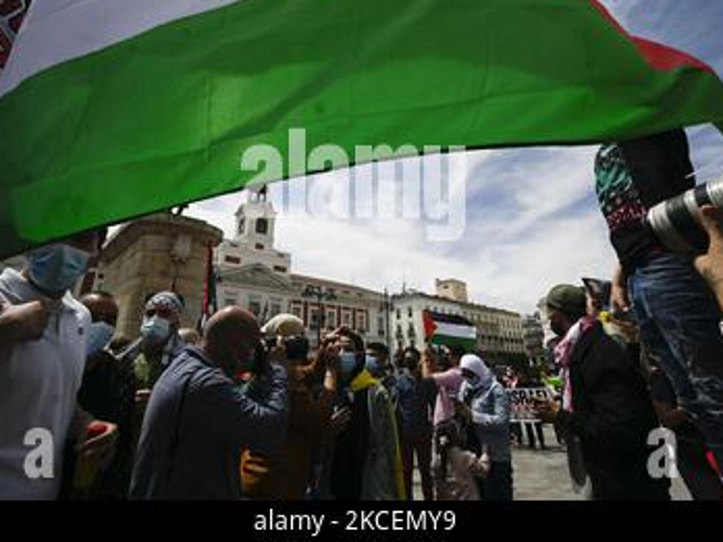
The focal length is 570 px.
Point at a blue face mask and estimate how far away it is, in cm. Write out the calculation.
Pixel: (57, 266)
Endpoints: (28, 271), (88, 262)
Size in pixels = sqrt((88 - 28)^2 + (271 - 262)^2) = 61 px
Physical size: about 13.3 cm
Depth = focal length * physical size / size in pixels = 570 * 13.3 / 61 = 124.3 cm
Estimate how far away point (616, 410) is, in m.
1.40
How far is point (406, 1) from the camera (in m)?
0.93
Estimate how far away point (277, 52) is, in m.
0.92
